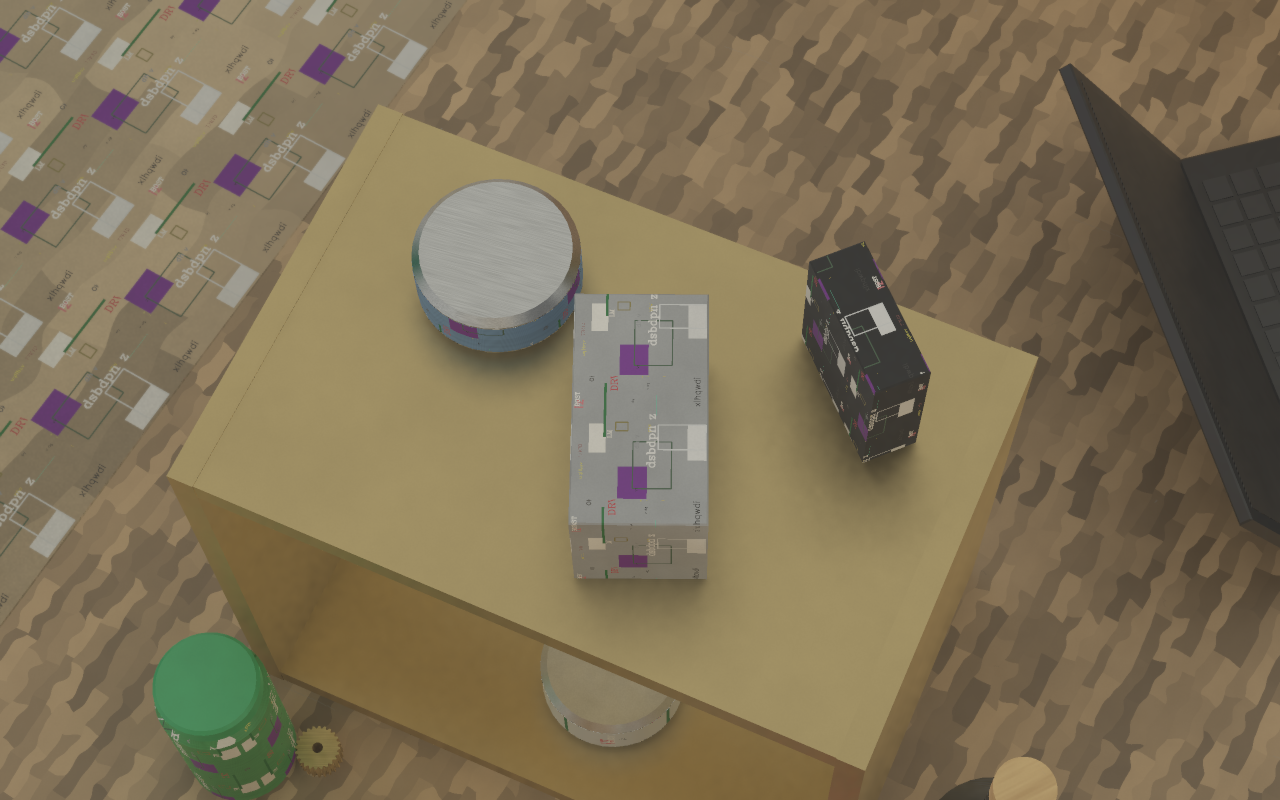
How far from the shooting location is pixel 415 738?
1.456 m

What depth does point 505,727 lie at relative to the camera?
1443 millimetres

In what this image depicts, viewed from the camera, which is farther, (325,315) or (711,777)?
(711,777)

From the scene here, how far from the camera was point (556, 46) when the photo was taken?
5.445ft

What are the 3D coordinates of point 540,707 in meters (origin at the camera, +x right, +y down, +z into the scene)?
(-0.059, 0.183, 1.448)

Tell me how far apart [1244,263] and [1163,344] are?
2.99 inches

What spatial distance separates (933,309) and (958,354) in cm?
35.3

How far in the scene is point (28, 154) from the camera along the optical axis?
2.633 metres

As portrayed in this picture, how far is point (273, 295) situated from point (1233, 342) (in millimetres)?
603

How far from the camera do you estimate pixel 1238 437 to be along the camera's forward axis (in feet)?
4.536

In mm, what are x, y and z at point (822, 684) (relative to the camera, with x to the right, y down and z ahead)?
(86, 135, 1150)

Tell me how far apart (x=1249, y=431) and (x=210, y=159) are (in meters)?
1.491

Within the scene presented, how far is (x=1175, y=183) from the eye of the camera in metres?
1.551

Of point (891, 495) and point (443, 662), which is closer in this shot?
point (891, 495)

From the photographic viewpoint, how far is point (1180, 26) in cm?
165.9

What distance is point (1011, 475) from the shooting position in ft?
4.993

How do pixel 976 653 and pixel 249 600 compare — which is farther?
pixel 976 653
